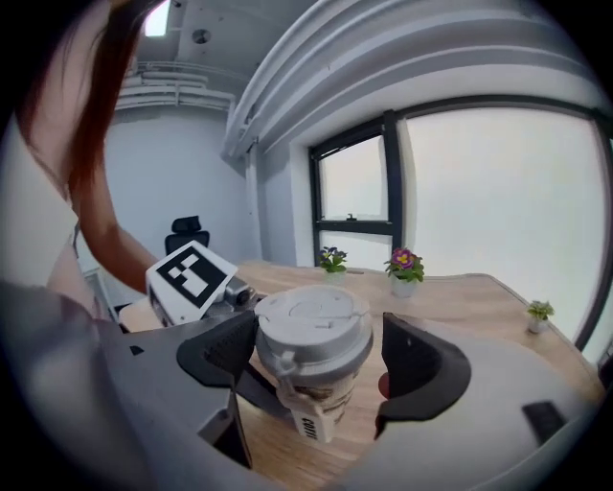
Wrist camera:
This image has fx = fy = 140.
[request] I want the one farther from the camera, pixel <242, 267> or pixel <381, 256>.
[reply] Pixel <381, 256>
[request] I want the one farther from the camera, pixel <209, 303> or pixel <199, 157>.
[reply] Pixel <199, 157>
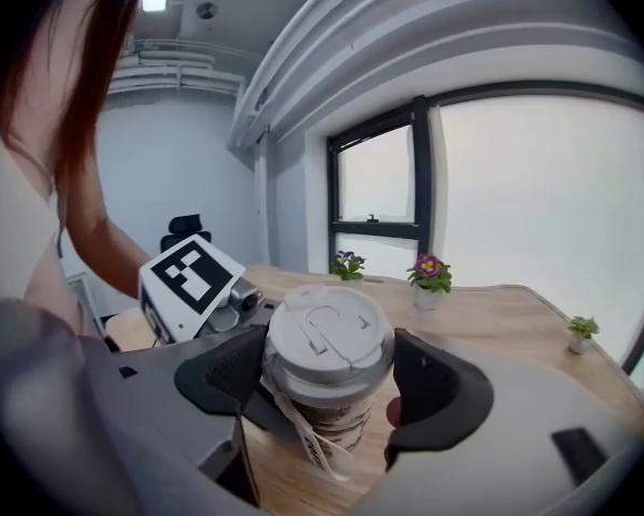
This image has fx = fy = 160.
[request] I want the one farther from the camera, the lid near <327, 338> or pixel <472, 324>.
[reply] Pixel <472, 324>
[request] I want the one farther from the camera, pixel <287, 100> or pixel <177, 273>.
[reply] Pixel <287, 100>
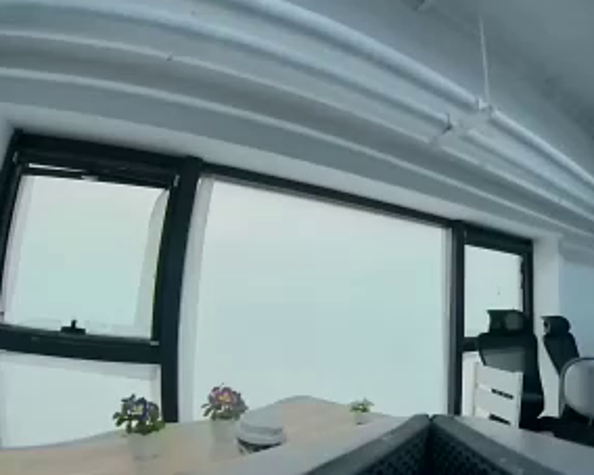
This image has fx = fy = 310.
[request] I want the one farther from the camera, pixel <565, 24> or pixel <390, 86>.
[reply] Pixel <565, 24>
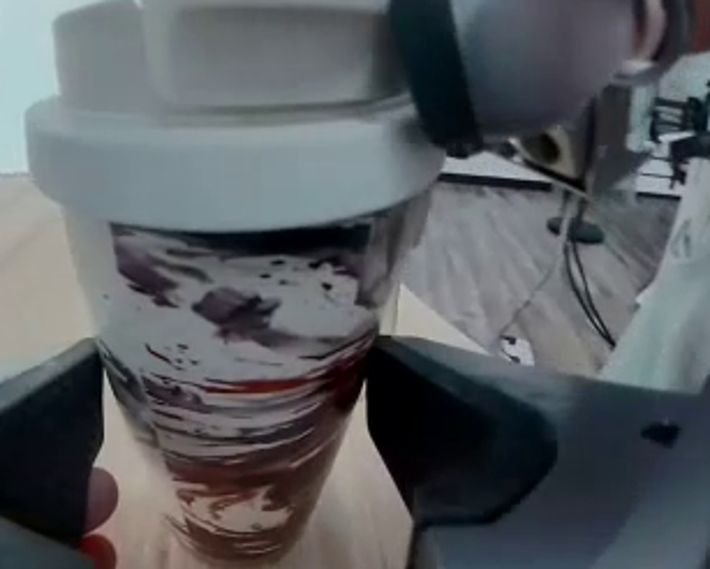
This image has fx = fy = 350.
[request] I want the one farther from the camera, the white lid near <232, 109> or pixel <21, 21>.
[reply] Pixel <21, 21>
